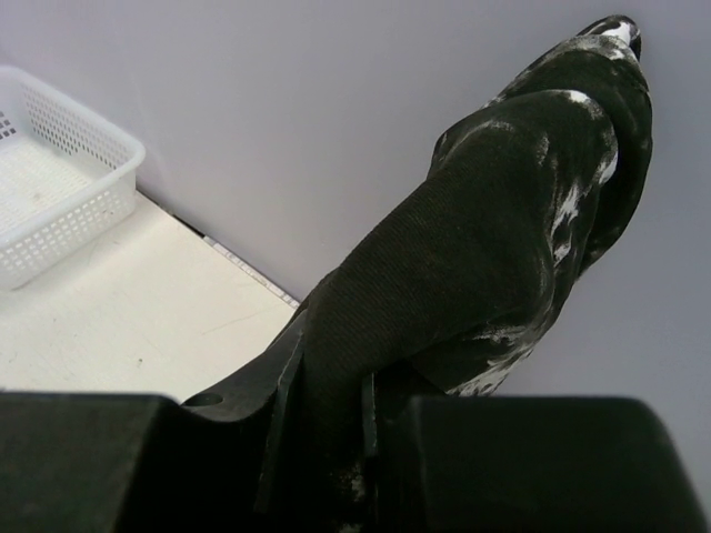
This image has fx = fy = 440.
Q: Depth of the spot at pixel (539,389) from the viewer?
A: Roughly 0.370 meters.
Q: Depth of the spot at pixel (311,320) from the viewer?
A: Roughly 0.098 meters.
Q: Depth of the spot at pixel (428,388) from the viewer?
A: Roughly 0.086 meters.
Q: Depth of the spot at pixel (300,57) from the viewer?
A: Roughly 0.308 meters.
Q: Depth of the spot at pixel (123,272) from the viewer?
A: Roughly 0.573 meters.
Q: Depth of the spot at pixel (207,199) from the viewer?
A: Roughly 0.557 meters.
